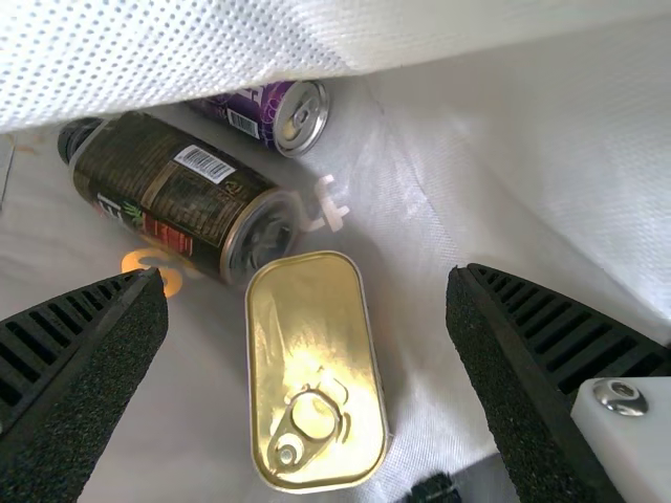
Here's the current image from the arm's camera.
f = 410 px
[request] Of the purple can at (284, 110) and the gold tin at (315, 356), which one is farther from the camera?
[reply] The purple can is the farther one.
